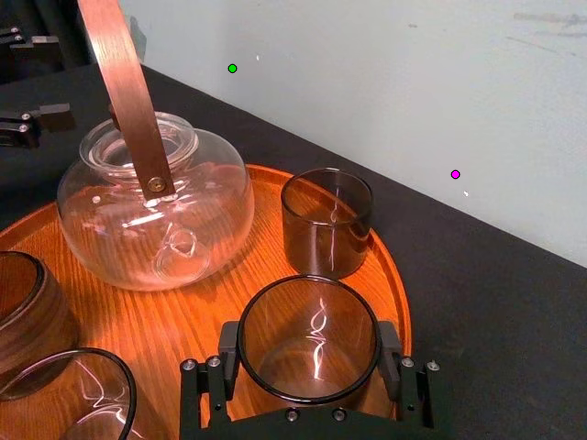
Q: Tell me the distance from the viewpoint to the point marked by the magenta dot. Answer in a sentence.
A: From the viewpoint of this photo, the point marked by the magenta dot is 33.9 cm away.
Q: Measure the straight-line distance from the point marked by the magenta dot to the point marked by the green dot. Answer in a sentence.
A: From the point marked by the magenta dot to the point marked by the green dot it is 34.8 cm.
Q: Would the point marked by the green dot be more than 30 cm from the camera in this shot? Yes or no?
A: Yes
